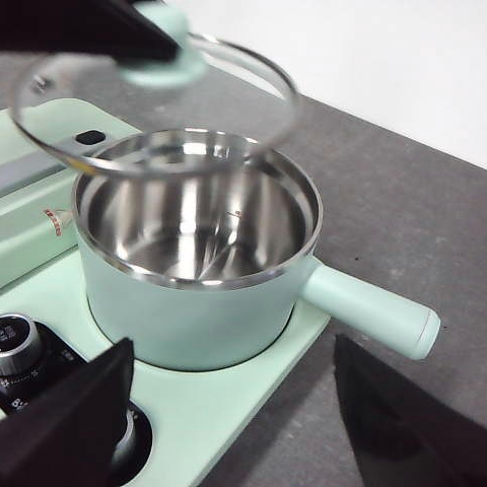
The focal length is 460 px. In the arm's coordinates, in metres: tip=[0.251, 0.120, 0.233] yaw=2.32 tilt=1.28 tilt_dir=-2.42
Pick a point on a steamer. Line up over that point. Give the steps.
Steamer: at (195, 269)
Going straight down, the gripper lands: below the picture
Gap right in the picture ≈ -0.018 m
Gap up in the picture ≈ 0.180 m
Picture right, in the arm's axes = (cos(yaw), sin(yaw)) = (cos(2.32), sin(2.32)) = (-0.681, 0.732)
Picture up, in the arm's axes = (-sin(yaw), cos(yaw)) = (-0.732, -0.681)
Move = gap right × picture right + gap up × picture up = -0.018 × (-0.681, 0.732) + 0.180 × (-0.732, -0.681) = (-0.120, -0.136) m
Goal = tip + move = (0.251, 0.120) + (-0.120, -0.136) = (0.131, -0.016) m
Length of the move = √((-0.120)² + (-0.136)²) = 0.181 m
Lined up before moving (within 0.02 m)? 0.181 ≥ 0.02, so no
